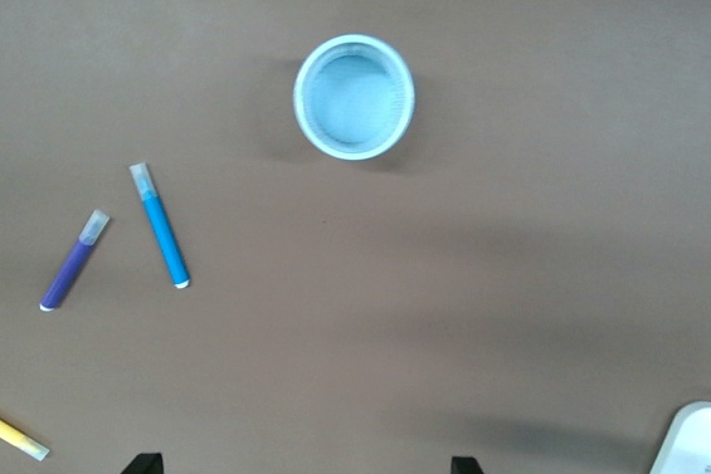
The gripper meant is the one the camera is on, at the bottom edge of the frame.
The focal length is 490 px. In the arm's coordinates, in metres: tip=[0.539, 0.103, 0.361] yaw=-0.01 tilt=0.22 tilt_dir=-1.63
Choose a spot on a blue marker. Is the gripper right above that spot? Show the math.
Blue marker: at (150, 200)
Going straight down, the gripper lands at: (334, 234)
Error right in the picture ≈ -0.183 m
Error up in the picture ≈ 0.039 m
Picture right, in the arm's axes = (cos(yaw), sin(yaw)) = (cos(-0.01), sin(-0.01)) = (1.000, -0.010)
Picture up, in the arm's axes = (-sin(yaw), cos(yaw)) = (0.010, 1.000)
Move = error right × picture right + error up × picture up = -0.183 × (1.000, -0.010) + 0.039 × (0.010, 1.000) = (-0.183, 0.041) m
New position = tip + move = (0.539, 0.103) + (-0.183, 0.041) = (0.356, 0.144) m
Length of the move = √((-0.183)² + 0.041²) = 0.188 m
Lined up (within 0.02 m)? 0.188 ≥ 0.02, so no
